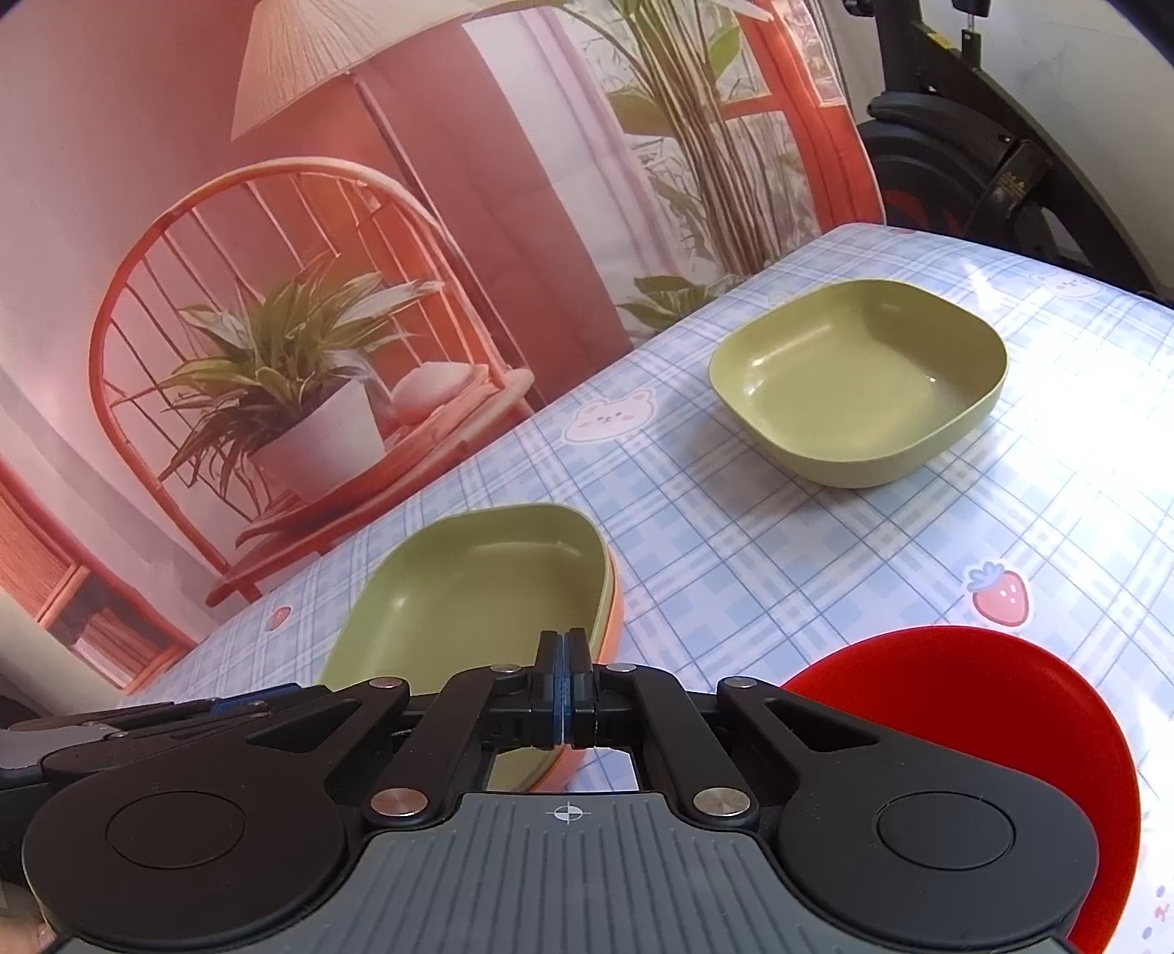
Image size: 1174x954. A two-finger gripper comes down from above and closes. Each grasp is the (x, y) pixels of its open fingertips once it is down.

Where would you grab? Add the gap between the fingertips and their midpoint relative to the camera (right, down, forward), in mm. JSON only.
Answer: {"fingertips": [[731, 465], [850, 396]], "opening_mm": 78, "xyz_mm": [118, -42, 261]}

